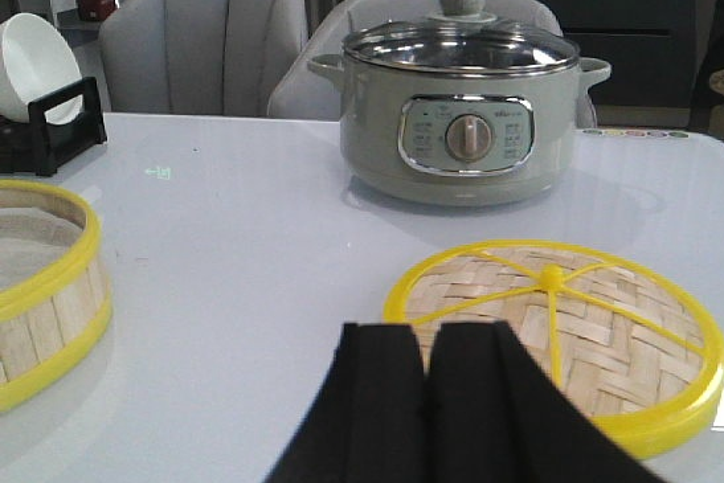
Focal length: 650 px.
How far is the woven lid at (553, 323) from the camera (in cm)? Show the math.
Physical span ≈ 21.9 cm
Edges: (418, 263), (720, 398)
Apparent span = √((720 − 418)² + (398 − 263)²) = 331 px
Distance = focal length × physical span / apparent span = 650 × 21.9 / 331 = 43.0 cm
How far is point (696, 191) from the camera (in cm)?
70.0
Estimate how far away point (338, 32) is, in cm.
99.6
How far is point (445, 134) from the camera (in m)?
0.567
